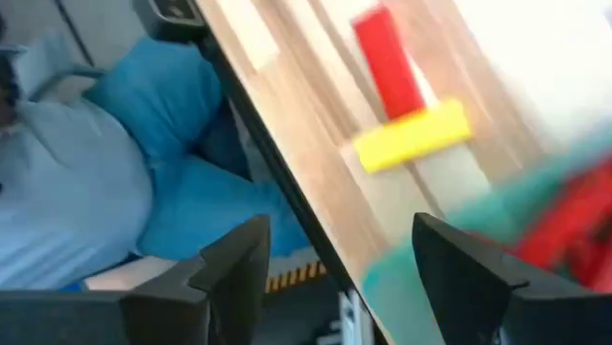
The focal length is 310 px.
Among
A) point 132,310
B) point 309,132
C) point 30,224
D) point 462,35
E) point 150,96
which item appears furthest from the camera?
point 150,96

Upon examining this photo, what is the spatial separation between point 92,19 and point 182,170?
1681mm

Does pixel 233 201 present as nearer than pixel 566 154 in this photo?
No

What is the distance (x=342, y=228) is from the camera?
28.0 centimetres

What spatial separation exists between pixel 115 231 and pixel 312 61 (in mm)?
600

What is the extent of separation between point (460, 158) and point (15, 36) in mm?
3010

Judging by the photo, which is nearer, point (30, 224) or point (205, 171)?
point (30, 224)

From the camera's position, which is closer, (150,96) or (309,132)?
(309,132)

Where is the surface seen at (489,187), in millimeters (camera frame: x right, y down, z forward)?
(123, 10, 208)

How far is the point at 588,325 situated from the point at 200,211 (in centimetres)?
73.8

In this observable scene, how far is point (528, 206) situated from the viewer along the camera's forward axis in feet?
0.648

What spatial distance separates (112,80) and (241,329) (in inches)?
31.90

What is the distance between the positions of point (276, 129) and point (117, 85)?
1.965 feet

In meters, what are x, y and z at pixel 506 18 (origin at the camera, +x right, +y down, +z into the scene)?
(0.119, -0.091, 0.182)

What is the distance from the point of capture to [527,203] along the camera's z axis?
0.647 ft

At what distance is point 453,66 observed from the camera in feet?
0.666

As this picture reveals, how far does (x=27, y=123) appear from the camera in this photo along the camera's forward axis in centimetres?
56.9

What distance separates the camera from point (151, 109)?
0.717 m

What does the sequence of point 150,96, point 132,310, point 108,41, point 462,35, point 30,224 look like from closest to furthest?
point 132,310
point 462,35
point 30,224
point 150,96
point 108,41

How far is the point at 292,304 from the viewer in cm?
146.1

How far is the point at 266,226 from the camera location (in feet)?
0.326

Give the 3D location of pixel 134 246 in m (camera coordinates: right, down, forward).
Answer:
(-0.424, 0.183, 0.773)

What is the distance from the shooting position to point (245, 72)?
0.982ft
